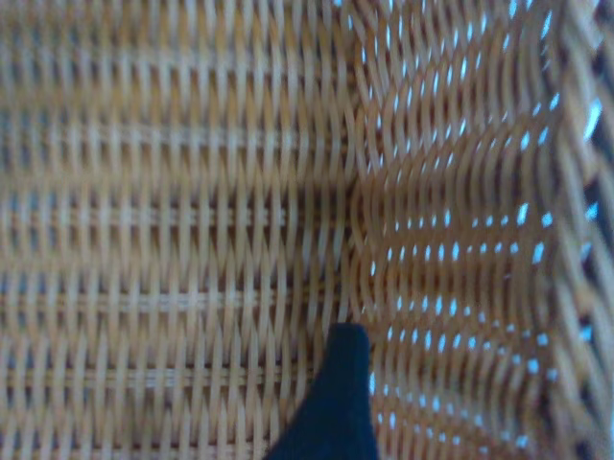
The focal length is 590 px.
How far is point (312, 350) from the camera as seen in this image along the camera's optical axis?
193 mm

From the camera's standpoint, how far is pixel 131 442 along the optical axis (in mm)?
181

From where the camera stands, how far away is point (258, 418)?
0.189m

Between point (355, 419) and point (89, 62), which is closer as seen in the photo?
point (355, 419)

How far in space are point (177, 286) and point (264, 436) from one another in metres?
0.056

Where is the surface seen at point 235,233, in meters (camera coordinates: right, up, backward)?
(-0.025, 0.001, -0.189)

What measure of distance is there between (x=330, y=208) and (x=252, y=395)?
66mm

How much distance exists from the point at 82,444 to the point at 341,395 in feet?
0.370

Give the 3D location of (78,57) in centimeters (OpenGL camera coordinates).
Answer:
(-7.1, 5.4, -18.0)

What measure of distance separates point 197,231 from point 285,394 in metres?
0.060

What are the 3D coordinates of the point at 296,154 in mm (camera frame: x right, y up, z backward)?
(-5, 27, -193)

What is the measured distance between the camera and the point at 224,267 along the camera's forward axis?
0.616ft

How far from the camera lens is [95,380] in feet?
0.589

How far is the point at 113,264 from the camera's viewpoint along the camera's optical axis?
0.595ft

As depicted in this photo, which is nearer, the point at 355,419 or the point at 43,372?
the point at 355,419

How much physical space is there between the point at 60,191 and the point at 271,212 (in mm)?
64

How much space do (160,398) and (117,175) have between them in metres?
0.070

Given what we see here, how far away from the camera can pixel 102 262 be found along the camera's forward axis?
0.181m

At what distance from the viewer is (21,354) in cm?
17.6

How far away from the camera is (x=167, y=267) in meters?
0.184
